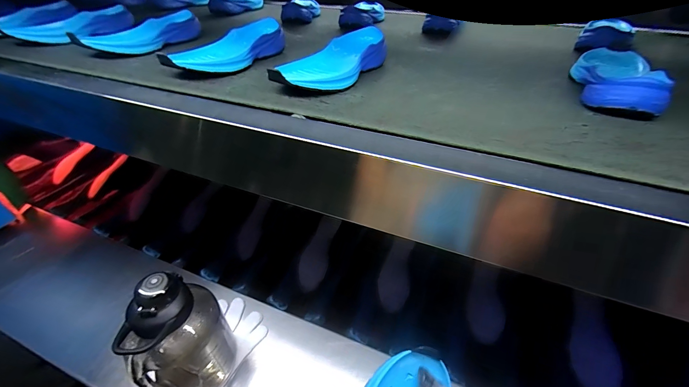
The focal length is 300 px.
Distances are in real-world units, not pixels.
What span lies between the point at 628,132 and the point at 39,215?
114.0cm

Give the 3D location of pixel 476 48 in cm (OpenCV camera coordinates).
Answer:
(25.7, -28.4, 58.0)

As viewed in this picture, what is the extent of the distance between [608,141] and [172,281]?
1.766ft

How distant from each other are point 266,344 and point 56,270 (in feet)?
1.620

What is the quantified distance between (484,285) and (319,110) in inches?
20.67

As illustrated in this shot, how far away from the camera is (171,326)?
0.373 metres

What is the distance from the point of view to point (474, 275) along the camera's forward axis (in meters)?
0.648

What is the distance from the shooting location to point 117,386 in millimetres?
489

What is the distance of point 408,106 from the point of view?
0.366 metres

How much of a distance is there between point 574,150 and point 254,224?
66.3cm

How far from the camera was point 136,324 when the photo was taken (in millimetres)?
368

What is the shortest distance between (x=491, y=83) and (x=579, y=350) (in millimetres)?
516

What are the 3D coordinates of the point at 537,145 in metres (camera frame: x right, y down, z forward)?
(0.192, -0.048, 0.294)

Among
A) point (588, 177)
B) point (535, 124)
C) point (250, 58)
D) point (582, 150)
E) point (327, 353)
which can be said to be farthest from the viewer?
point (327, 353)

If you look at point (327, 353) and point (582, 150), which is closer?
point (582, 150)

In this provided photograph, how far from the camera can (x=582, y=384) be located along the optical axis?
1.722ft

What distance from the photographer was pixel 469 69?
0.477 meters

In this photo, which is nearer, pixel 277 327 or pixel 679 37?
pixel 277 327

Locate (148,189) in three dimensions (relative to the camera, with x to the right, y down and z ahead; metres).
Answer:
(-0.550, -0.011, 0.833)

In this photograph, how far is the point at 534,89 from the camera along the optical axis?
41.8 centimetres

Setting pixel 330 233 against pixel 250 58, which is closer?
pixel 250 58

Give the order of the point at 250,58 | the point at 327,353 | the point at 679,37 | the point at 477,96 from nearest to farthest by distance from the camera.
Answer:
1. the point at 477,96
2. the point at 250,58
3. the point at 327,353
4. the point at 679,37

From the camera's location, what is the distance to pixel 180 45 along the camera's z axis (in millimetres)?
576
